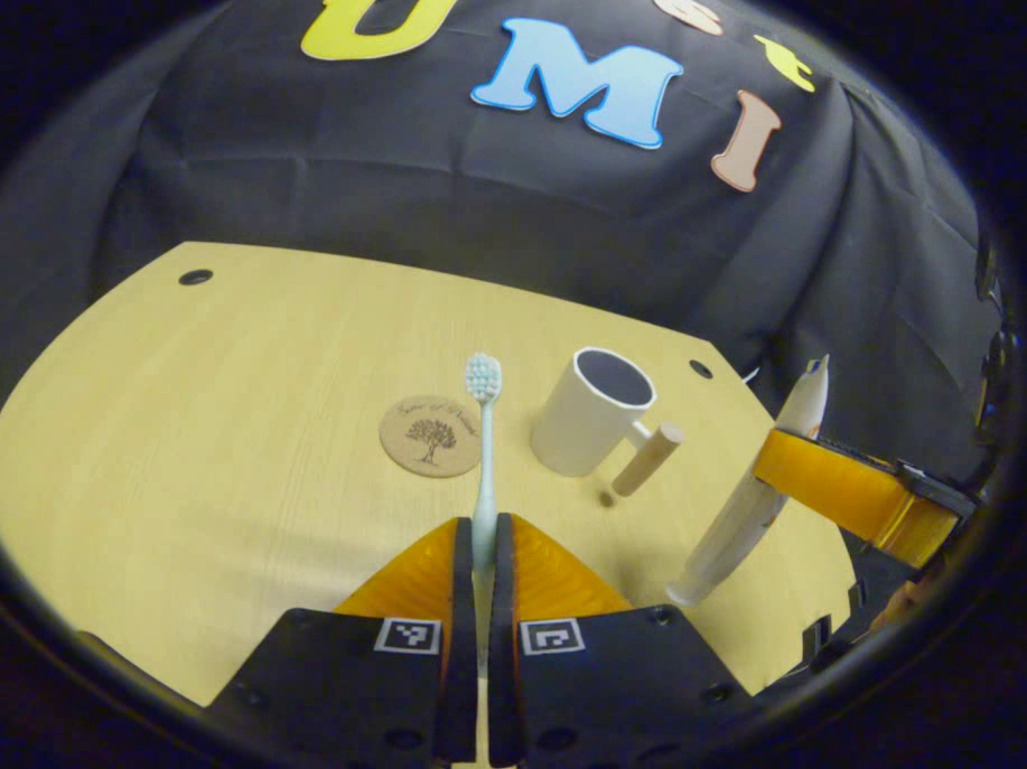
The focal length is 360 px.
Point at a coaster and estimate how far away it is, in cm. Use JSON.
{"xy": [431, 440], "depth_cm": 32.7}
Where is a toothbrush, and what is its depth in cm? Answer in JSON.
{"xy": [481, 369], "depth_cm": 16.3}
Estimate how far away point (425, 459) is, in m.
0.31
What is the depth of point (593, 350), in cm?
33.0
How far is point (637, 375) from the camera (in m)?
0.33
